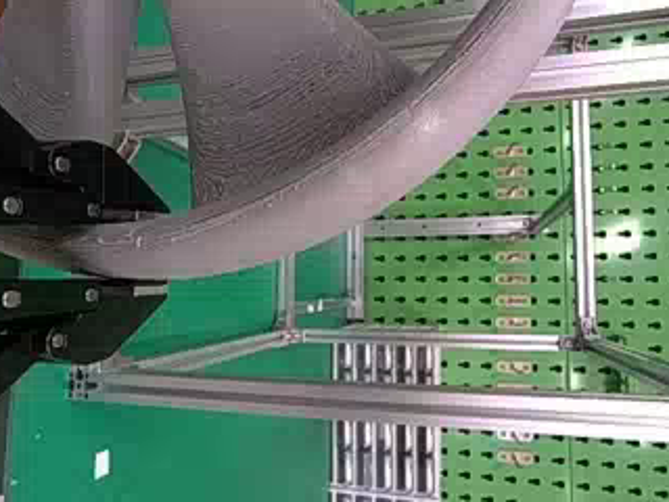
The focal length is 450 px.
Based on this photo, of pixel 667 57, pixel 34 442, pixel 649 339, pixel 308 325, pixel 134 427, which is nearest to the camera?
pixel 667 57

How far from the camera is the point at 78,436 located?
12.96 inches

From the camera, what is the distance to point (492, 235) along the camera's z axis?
1049 millimetres

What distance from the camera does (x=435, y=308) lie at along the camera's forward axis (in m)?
1.073

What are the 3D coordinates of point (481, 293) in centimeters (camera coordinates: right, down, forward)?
(34.6, 10.1, 104.7)

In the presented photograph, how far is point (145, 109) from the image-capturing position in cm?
34.8

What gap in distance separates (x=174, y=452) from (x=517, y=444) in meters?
0.847

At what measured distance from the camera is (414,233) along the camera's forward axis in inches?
43.18

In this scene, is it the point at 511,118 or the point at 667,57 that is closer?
the point at 667,57

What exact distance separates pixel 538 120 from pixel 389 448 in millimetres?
810

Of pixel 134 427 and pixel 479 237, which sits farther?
pixel 479 237

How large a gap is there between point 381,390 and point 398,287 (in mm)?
821

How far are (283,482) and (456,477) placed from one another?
0.529 metres

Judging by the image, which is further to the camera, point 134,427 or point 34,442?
point 134,427

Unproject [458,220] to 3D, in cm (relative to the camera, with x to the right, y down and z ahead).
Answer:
(29.7, -7.2, 106.9)

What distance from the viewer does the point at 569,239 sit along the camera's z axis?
3.296ft

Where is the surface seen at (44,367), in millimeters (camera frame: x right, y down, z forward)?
(-193, 78, 305)

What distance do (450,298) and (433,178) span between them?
0.955 ft

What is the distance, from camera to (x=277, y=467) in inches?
26.67

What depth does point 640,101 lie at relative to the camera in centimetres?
99.9

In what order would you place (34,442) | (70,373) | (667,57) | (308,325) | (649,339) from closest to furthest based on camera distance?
(667,57), (34,442), (70,373), (308,325), (649,339)

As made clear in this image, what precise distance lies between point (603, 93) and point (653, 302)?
89.7 cm

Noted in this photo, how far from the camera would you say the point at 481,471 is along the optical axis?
1026 millimetres
